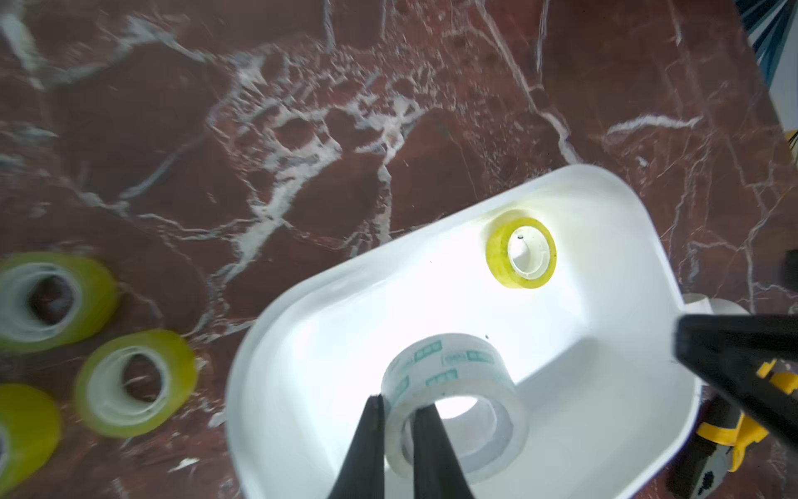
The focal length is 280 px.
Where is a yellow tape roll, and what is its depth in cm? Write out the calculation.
Location: (522, 250)
Edges: (486, 253), (556, 253)
Span in pixels = 556 - 486 = 70 px
True span ~ 5.2 cm
Depth = focal length * true span / span in pixels = 280 * 5.2 / 70 = 20.8 cm
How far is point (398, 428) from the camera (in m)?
0.083
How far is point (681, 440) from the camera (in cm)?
15.9
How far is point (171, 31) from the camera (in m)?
0.177
